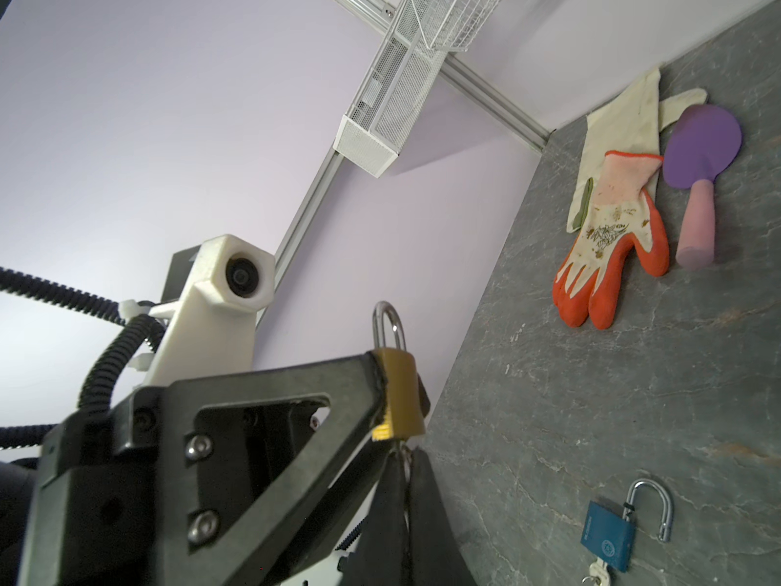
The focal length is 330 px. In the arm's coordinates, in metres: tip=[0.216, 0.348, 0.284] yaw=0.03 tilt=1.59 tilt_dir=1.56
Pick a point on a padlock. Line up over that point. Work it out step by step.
Padlock: at (404, 422)
Where the gripper would land: (400, 469)
Offset right in the picture ≈ 0.010 m
Offset up in the picture ≈ 0.006 m
Picture right, in the arm's axes = (cos(yaw), sin(yaw)) = (cos(0.03), sin(0.03)) = (1.000, 0.030)
Picture up, in the arm's axes = (-sin(yaw), cos(yaw)) = (-0.030, 1.000)
Move = offset right × picture right + offset up × picture up = 0.010 × (1.000, 0.030) + 0.006 × (-0.030, 1.000) = (0.010, 0.006) m
Goal = tip + move = (0.216, 0.348) + (0.010, 0.006) = (0.226, 0.354) m
Length of the move = √(0.010² + 0.006²) = 0.012 m
Lined up already (within 0.02 m)? 0.012 < 0.02, so yes
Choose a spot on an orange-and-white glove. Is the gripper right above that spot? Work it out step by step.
Orange-and-white glove: at (622, 224)
Where the gripper would land: (400, 469)
Offset right in the picture ≈ 0.118 m
Offset up in the picture ≈ 0.323 m
Picture right, in the arm's axes = (cos(yaw), sin(yaw)) = (cos(0.03), sin(0.03)) = (1.000, 0.030)
Picture up, in the arm's axes = (-sin(yaw), cos(yaw)) = (-0.030, 1.000)
Move = offset right × picture right + offset up × picture up = 0.118 × (1.000, 0.030) + 0.323 × (-0.030, 1.000) = (0.108, 0.327) m
Goal = tip + move = (0.216, 0.348) + (0.108, 0.327) = (0.324, 0.675) m
Length of the move = √(0.108² + 0.327²) = 0.344 m
Lined up (within 0.02 m)? 0.344 ≥ 0.02, so no
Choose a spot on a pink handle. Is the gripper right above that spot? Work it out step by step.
Pink handle: at (697, 235)
Where the gripper would land: (400, 469)
Offset right in the picture ≈ 0.134 m
Offset up in the picture ≈ 0.217 m
Picture right, in the arm's axes = (cos(yaw), sin(yaw)) = (cos(0.03), sin(0.03)) = (1.000, 0.030)
Picture up, in the arm's axes = (-sin(yaw), cos(yaw)) = (-0.030, 1.000)
Move = offset right × picture right + offset up × picture up = 0.134 × (1.000, 0.030) + 0.217 × (-0.030, 1.000) = (0.127, 0.221) m
Goal = tip + move = (0.216, 0.348) + (0.127, 0.221) = (0.343, 0.569) m
Length of the move = √(0.127² + 0.221²) = 0.255 m
Lined up (within 0.02 m)? 0.255 ≥ 0.02, so no
